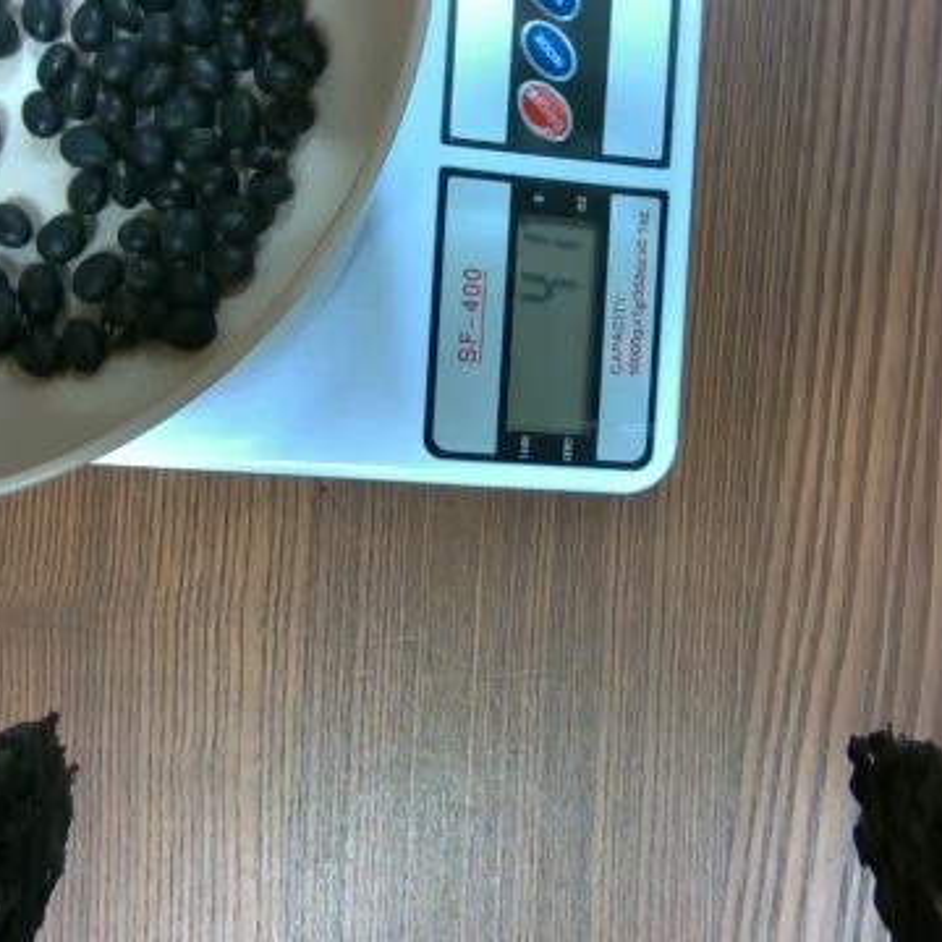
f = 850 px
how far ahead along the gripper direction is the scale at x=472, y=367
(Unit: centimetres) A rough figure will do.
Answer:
Roughly 12 centimetres ahead of the tips.
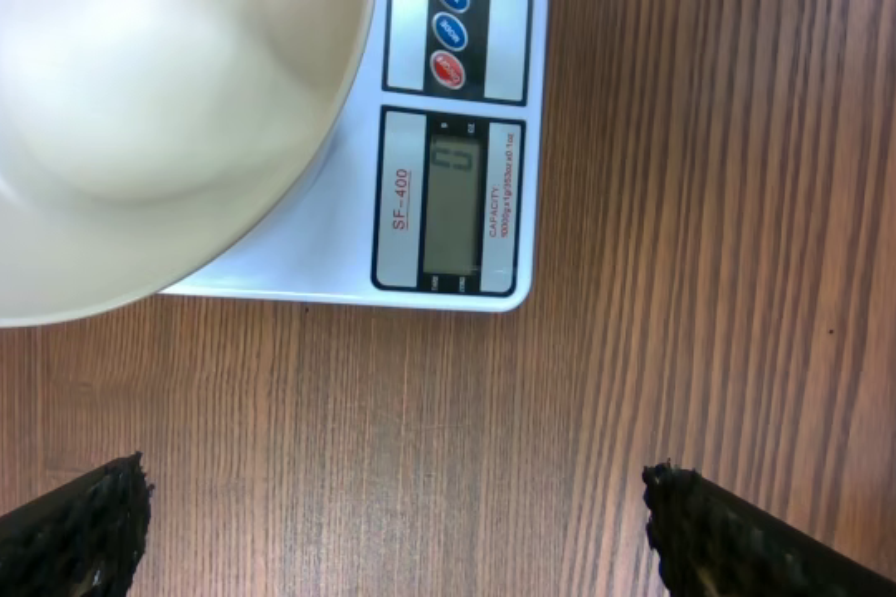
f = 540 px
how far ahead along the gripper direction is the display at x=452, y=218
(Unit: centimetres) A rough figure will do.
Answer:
Roughly 13 centimetres ahead of the tips.
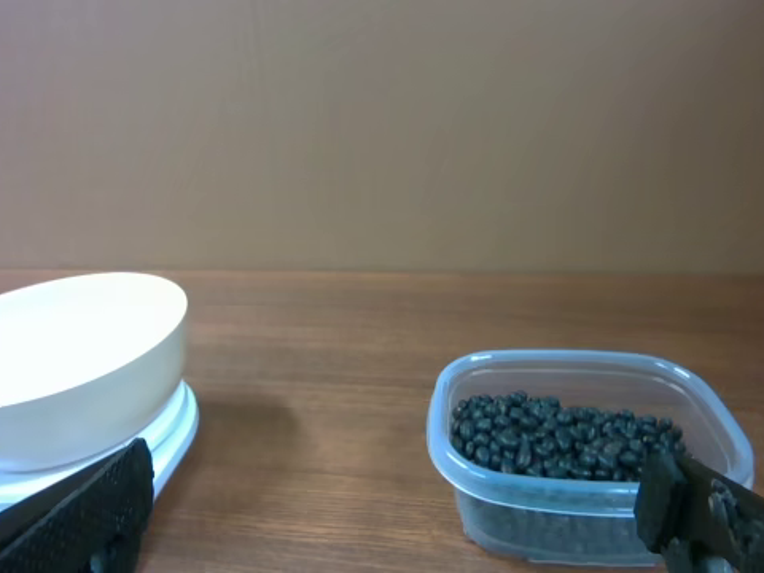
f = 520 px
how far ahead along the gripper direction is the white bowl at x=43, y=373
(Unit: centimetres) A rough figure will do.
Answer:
Roughly 24 centimetres ahead of the tips.
